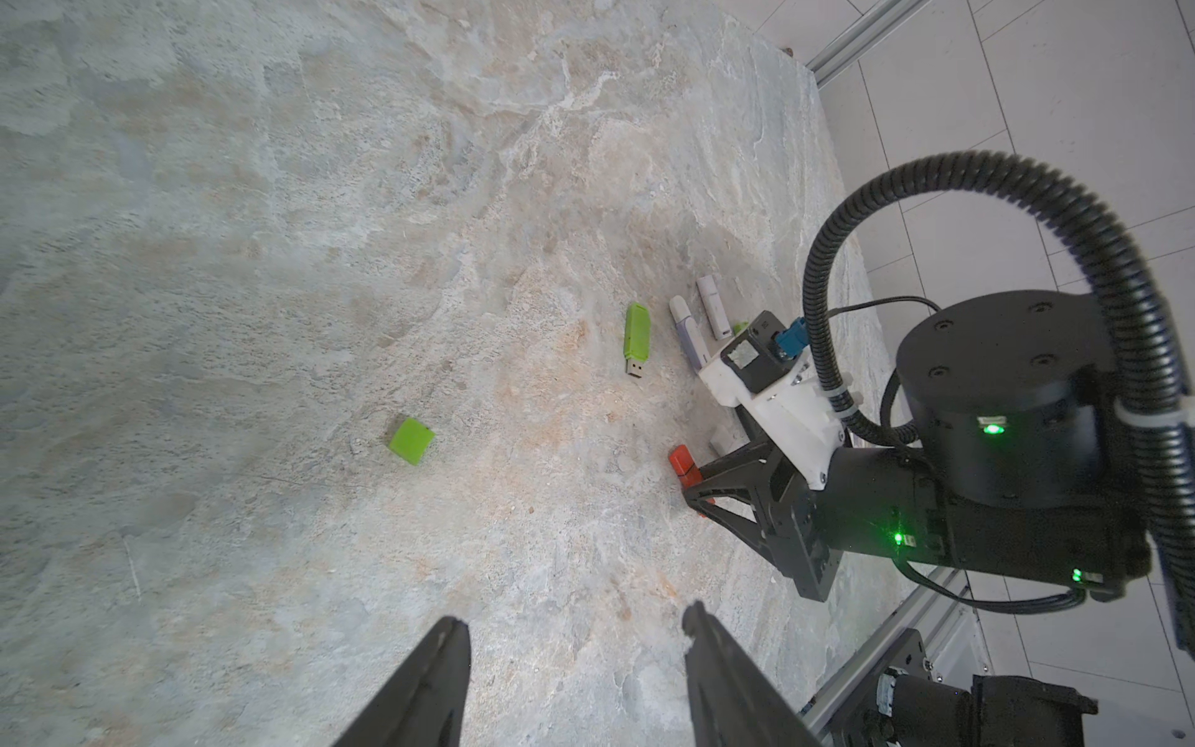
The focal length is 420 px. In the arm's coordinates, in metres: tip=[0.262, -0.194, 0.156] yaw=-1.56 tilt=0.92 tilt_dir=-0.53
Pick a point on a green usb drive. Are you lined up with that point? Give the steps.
Green usb drive: pixel (636, 332)
Where the gripper would land if it went straight down: (422, 572)
Error right in the picture ~ 0.137 m
Error up in the picture ~ 0.149 m
Picture right, in the arm's axes = (cos(yaw), sin(yaw)) = (cos(-1.56), sin(-1.56)) = (0.011, -1.000)
Picture up, in the arm's axes = (-sin(yaw), cos(yaw)) = (1.000, 0.011)
Move = error right * picture right + error up * picture up = 0.137 * (0.011, -1.000) + 0.149 * (1.000, 0.011) = (0.151, -0.135) m
Target = tip + move = (0.262, -0.194) + (0.151, -0.135) = (0.413, -0.329) m
Length of the move = sqrt(0.151**2 + (-0.135)**2) = 0.203 m
Lined up (within 0.02 m)? 0.203 >= 0.02, so no
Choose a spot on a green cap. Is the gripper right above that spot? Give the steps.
Green cap: pixel (412, 438)
Where the gripper would land if it went straight down: (422, 572)
Error right in the picture ~ -0.013 m
Error up in the picture ~ 0.060 m
Picture right, in the arm's axes = (cos(yaw), sin(yaw)) = (cos(-1.56), sin(-1.56)) = (0.011, -1.000)
Picture up, in the arm's axes = (-sin(yaw), cos(yaw)) = (1.000, 0.011)
Move = error right * picture right + error up * picture up = -0.013 * (0.011, -1.000) + 0.060 * (1.000, 0.011) = (0.060, 0.014) m
Target = tip + move = (0.262, -0.194) + (0.060, 0.014) = (0.322, -0.180) m
Length of the move = sqrt(0.060**2 + 0.014**2) = 0.062 m
Lined up (within 0.02 m)? 0.062 >= 0.02, so no
